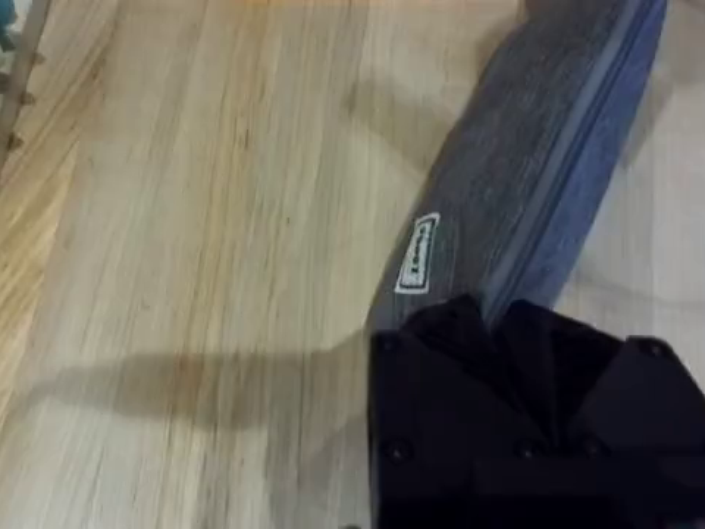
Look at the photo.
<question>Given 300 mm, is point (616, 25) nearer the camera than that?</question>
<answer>yes</answer>
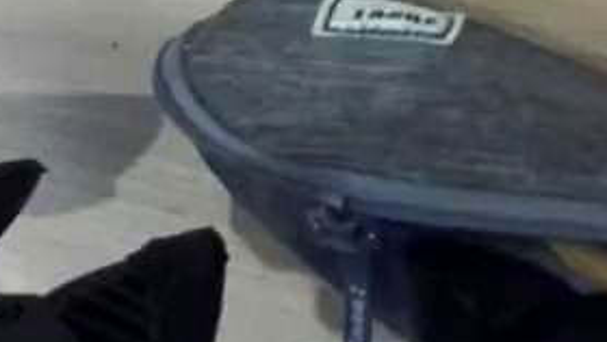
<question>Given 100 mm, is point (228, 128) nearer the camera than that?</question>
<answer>no</answer>
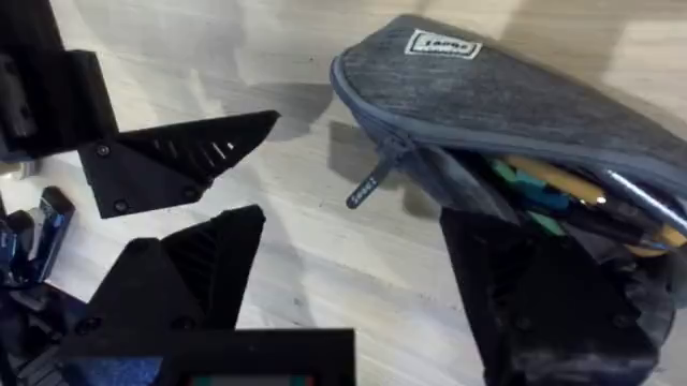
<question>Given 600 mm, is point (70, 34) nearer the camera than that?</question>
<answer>yes</answer>
